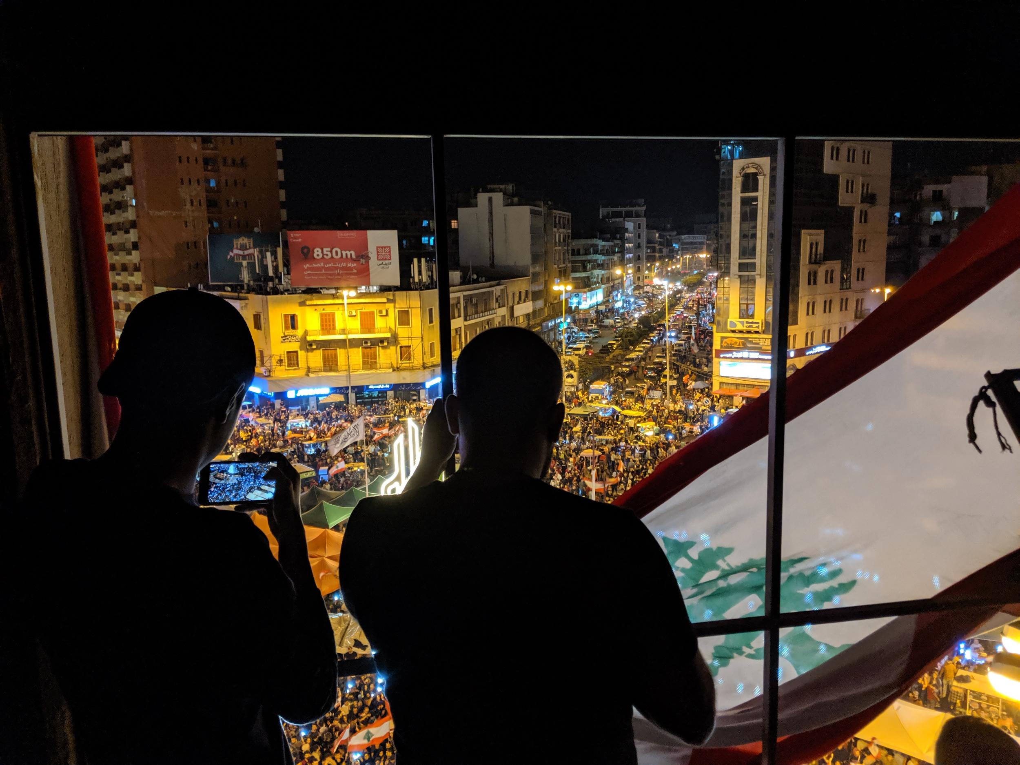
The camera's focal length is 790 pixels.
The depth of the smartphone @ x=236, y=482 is 4 feet.
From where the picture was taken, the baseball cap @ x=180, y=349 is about 4 feet away.
